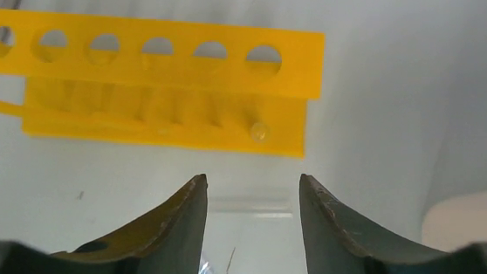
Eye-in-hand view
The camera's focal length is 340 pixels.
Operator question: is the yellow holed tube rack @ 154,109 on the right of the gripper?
no

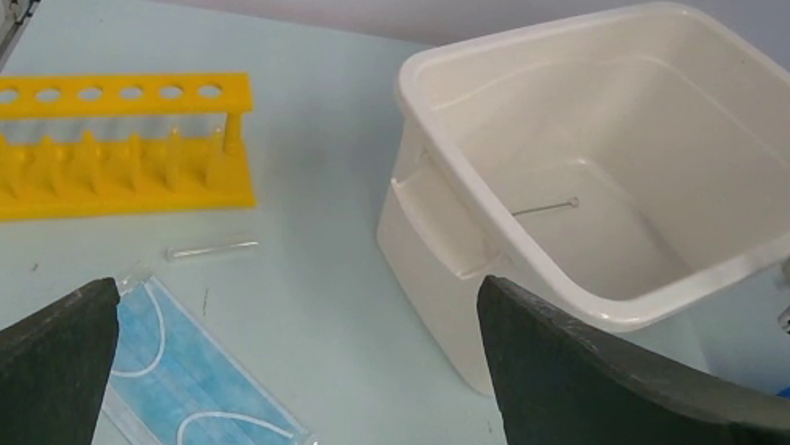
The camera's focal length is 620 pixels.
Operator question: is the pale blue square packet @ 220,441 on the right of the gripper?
no

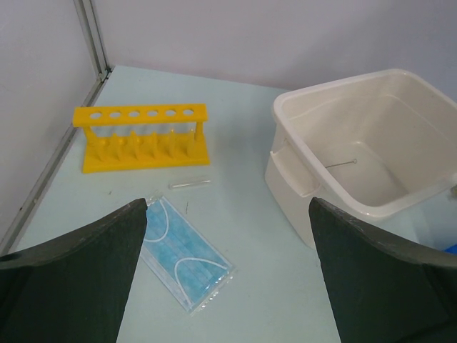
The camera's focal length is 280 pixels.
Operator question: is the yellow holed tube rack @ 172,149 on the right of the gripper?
no

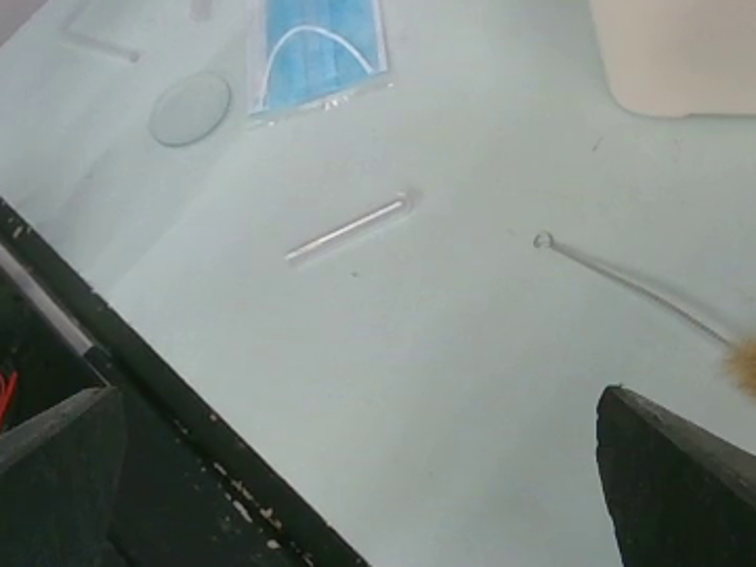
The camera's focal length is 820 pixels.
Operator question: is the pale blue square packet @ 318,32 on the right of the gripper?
no

